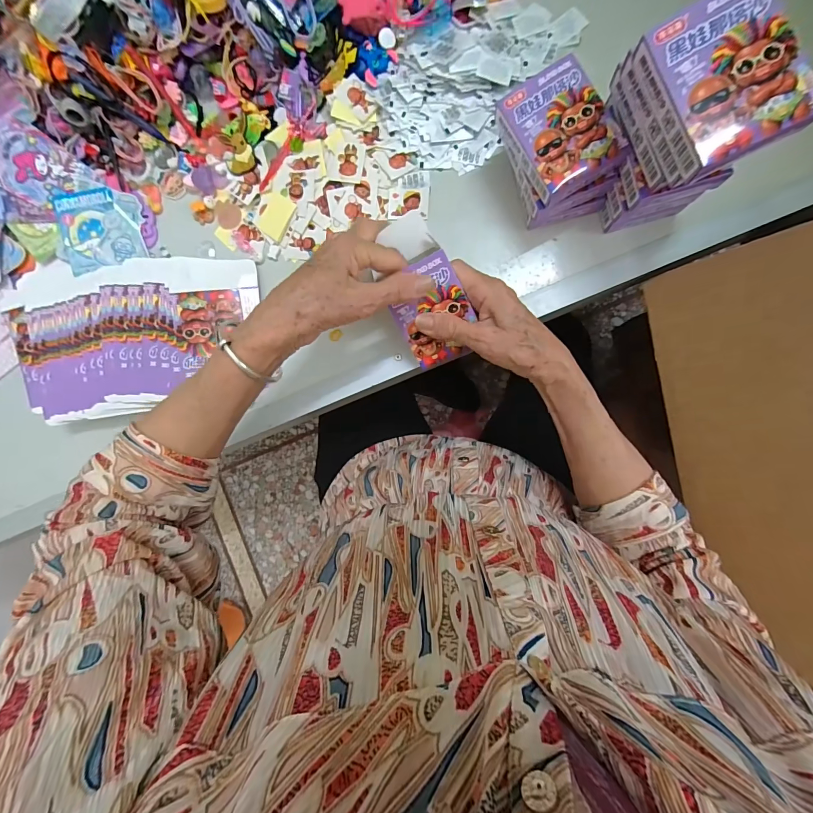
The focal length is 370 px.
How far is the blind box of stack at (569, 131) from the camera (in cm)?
29.5
